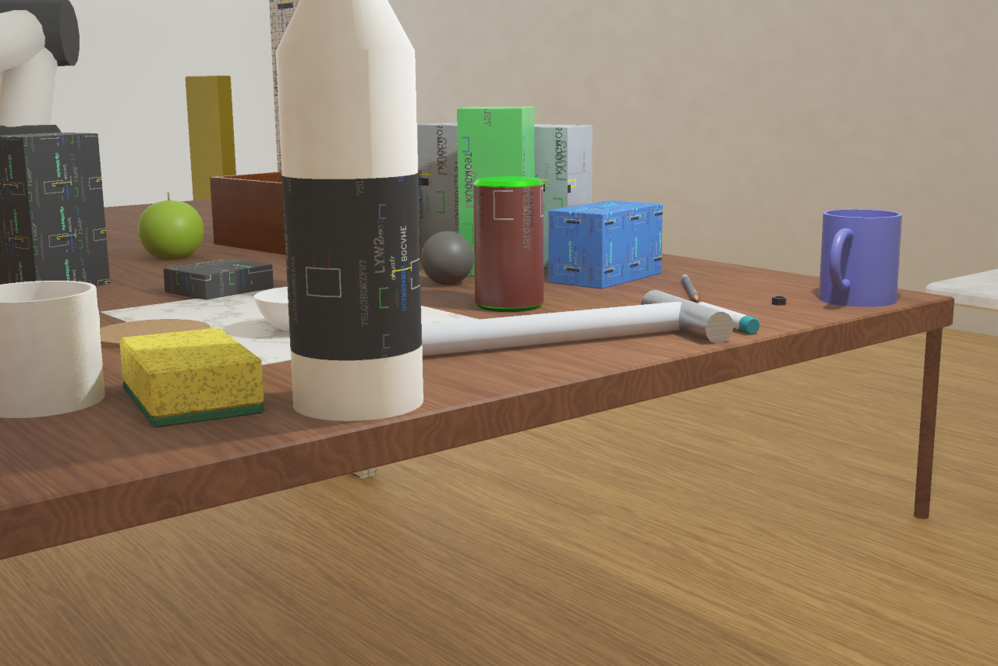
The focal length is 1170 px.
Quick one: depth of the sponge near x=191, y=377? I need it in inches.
29.4 inches.

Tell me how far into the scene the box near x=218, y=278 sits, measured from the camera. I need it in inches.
46.5 inches.

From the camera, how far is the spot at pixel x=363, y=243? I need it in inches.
28.8 inches.

